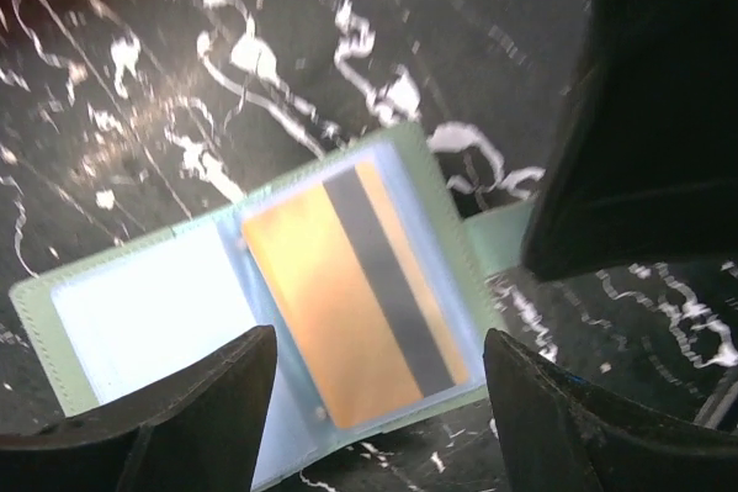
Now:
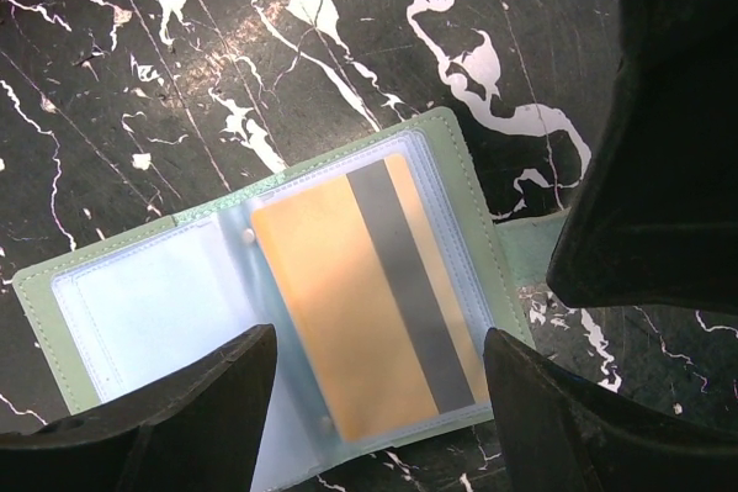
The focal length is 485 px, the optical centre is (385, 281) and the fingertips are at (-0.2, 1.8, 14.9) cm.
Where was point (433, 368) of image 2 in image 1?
[414, 356]
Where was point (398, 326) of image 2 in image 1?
[380, 318]
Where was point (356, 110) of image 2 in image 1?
[299, 142]
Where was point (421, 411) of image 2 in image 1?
[407, 396]
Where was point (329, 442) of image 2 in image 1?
[325, 430]
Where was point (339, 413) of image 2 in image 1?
[332, 403]
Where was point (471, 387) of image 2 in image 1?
[451, 372]
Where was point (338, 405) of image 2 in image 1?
[331, 395]
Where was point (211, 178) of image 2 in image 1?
[173, 210]
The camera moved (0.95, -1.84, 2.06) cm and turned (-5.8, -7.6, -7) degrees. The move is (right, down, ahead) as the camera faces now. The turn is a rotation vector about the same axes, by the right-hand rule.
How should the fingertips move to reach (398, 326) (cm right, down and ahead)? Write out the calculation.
In image 1: (380, 318)
Lens distortion: small
Without the rotation = (380, 318) rotated by (5.8, 7.6, 7) degrees = (443, 272)
Disparity in y = 272 - 326 = -54 px
Pixels from centre = 272 - 281 = -9 px
Depth = (focal length × move down - pixels from centre × move ahead) / disparity = (485 × (-1.84) - (-9) × 2.06) / (-54) = (-892.4 - (-18.54)) / (-54) = -873.86 / (-54) = 16.2 cm
Right of the camera = (x - centre x) × depth / focal length = (398 - 385) × 16.2 / 485 = 0.4 cm
Down from the camera = (y - centre y) × depth / focal length = (326 - 281) × 16.2 / 485 = 1.5 cm
Offset = (right, down, depth) - fingertips = (0.4, 1.5, 16.2) - (-0.2, 1.8, 14.9) = (0.6, -0.3, 1.3) cm
Is that point where the fingertips would close? maybe
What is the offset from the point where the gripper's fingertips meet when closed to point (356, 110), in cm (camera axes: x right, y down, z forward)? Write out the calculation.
In image 1: (299, 142)
Lens distortion: small
Without the rotation = (299, 142) rotated by (5.8, 7.6, 7) degrees = (383, 83)
Disparity in x = 383 - 356 = 27 px
Pixels from centre = 383 - 385 = -2 px
Depth = (focal length × move right - pixels from centre × move ahead) / disparity = (485 × 0.95 - (-2) × 2.06) / 27 = (460.75 - (-4.12)) / 27 = 464.87 / 27 = 17.2 cm
Right of the camera = (x - centre x) × depth / focal length = (356 - 385) × 17.2 / 485 = -1.0 cm
Down from the camera = (y - centre y) × depth / focal length = (110 - 281) × 17.2 / 485 = -6.1 cm
Offset = (right, down, depth) - fingertips = (-1.0, -6.1, 17.2) - (-0.2, 1.8, 14.9) = (-0.8, -7.9, 2.3) cm
Is that point where the fingertips would close? no
